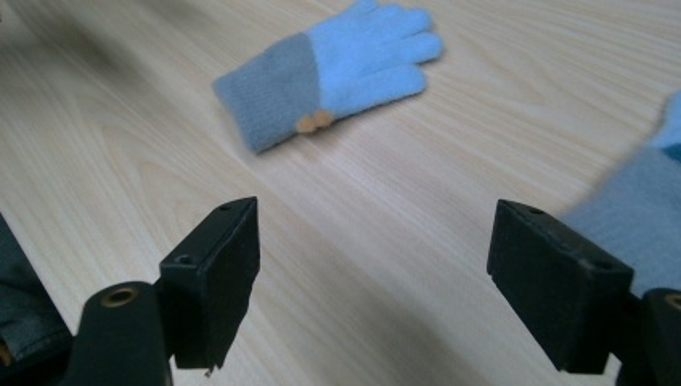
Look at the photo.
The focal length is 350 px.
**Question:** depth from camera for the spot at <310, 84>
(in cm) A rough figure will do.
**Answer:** Looks like 19 cm.

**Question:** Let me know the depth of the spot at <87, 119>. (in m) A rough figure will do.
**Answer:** That's 0.21 m.

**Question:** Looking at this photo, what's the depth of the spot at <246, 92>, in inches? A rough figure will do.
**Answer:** Roughly 7 in from the viewpoint.

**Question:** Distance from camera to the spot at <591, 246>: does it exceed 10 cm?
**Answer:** No.

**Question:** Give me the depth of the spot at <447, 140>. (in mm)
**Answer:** Around 178 mm.

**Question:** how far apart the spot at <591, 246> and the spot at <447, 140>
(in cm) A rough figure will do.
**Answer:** Best guess: 11 cm.

